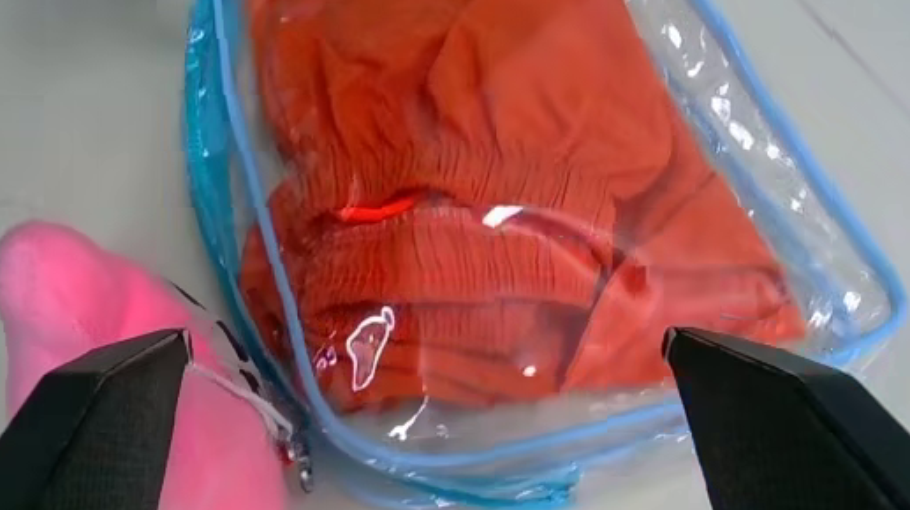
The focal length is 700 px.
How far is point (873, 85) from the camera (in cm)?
29.6
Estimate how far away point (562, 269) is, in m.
0.217
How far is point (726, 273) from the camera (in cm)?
22.2
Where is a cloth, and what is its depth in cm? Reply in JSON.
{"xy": [500, 211], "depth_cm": 22.3}
